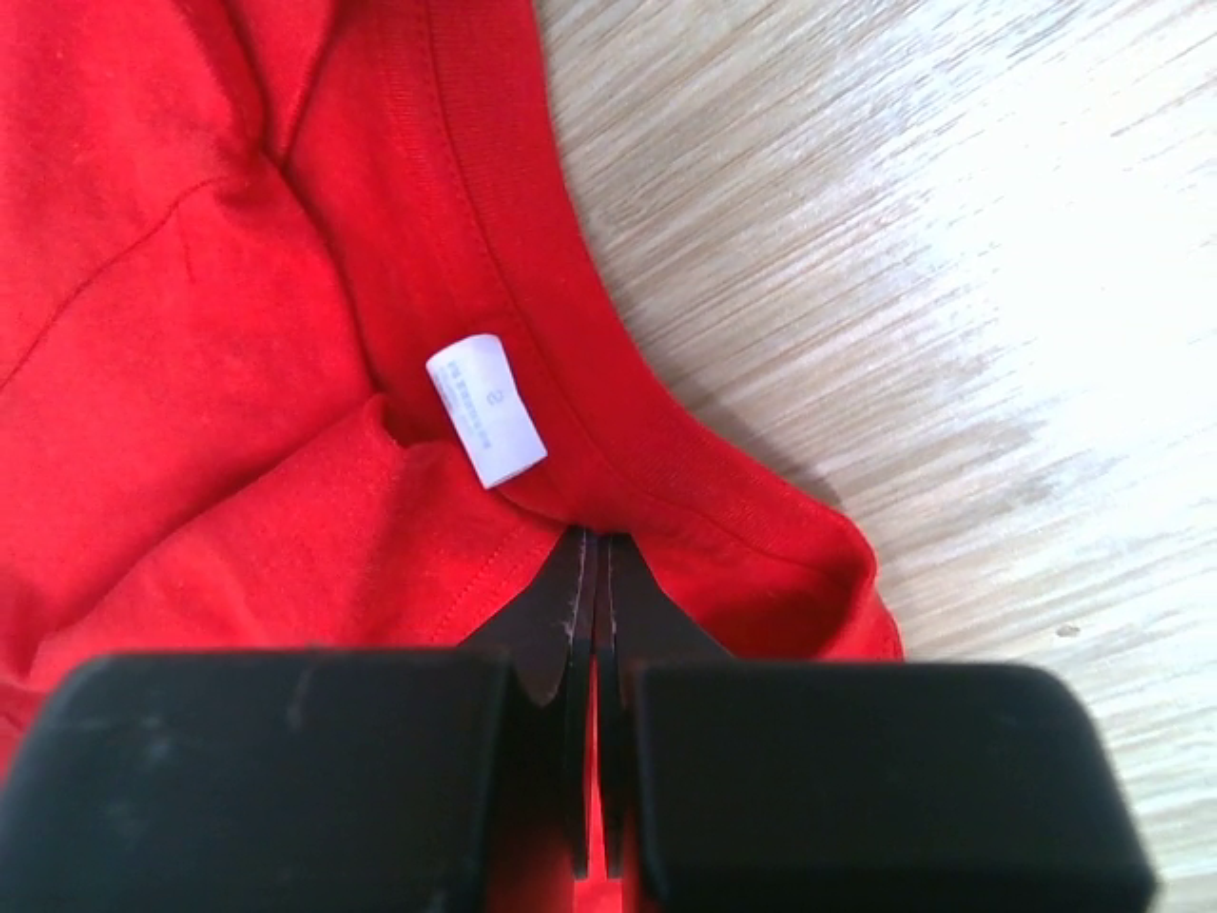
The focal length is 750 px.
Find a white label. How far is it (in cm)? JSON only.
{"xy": [470, 371], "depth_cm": 14.0}
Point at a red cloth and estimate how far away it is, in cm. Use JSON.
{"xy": [269, 200], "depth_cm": 13.7}
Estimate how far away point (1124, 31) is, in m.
0.108
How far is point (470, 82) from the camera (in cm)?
12.6
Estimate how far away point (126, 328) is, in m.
0.153
